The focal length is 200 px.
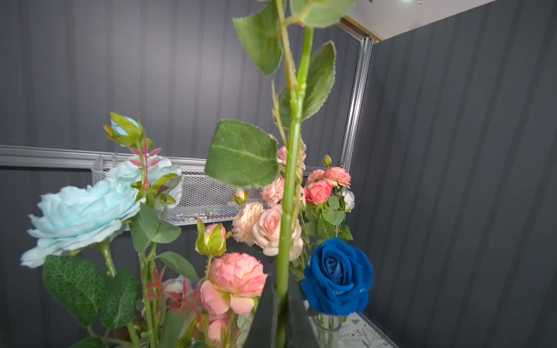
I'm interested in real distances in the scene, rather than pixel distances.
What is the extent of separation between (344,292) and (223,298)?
117 mm

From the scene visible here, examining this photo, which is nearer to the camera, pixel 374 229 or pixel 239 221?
pixel 239 221

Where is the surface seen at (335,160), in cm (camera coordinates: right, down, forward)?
(23.8, -5.1, 82.5)

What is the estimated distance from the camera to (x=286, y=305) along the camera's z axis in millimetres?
77

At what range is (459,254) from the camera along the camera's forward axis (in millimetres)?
528

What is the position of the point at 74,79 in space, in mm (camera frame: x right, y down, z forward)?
(-397, -172, 385)

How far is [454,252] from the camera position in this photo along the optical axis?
536mm

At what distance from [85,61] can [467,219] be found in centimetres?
94.1

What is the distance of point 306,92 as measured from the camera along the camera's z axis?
89mm

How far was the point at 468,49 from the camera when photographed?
51.6 centimetres

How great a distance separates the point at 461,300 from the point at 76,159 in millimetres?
965

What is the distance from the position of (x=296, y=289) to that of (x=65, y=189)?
183 mm

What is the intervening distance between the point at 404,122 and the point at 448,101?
0.397 ft

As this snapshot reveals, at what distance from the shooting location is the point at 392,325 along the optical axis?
67.1cm

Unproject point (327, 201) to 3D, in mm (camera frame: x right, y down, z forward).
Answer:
(122, 65, 494)

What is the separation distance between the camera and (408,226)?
2.086ft

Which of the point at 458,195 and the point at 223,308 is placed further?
the point at 458,195

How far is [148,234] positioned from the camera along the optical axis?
0.172 meters

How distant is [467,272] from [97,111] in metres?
0.951

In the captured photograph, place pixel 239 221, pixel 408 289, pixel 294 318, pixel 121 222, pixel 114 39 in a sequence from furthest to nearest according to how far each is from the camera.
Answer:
1. pixel 408 289
2. pixel 114 39
3. pixel 239 221
4. pixel 121 222
5. pixel 294 318

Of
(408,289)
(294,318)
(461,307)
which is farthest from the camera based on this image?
(408,289)

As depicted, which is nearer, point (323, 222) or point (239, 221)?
point (239, 221)

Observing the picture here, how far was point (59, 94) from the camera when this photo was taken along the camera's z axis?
1.244 ft
